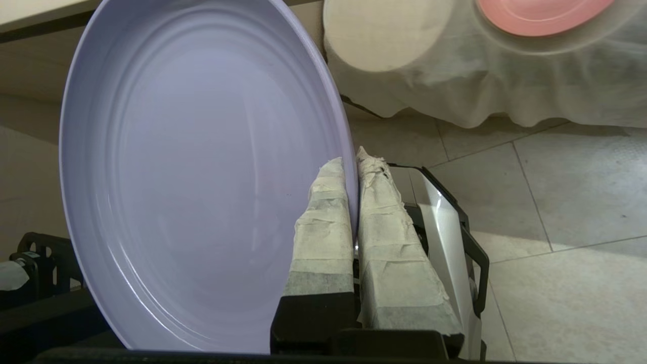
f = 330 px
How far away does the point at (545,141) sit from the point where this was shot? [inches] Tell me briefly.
About 35.9 inches from the camera.

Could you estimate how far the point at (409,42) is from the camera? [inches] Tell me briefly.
Maybe 23.6 inches.

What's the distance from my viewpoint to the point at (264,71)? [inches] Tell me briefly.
About 6.1 inches.

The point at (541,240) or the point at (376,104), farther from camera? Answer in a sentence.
The point at (541,240) is further.

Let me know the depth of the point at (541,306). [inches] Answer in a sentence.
The point at (541,306) sits about 36.4 inches away.

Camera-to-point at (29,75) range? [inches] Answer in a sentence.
It's 27.9 inches away.

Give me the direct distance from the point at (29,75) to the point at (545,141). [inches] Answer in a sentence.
My estimate is 50.8 inches.

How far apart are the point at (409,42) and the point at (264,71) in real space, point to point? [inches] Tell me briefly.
Around 20.7 inches, point to point.

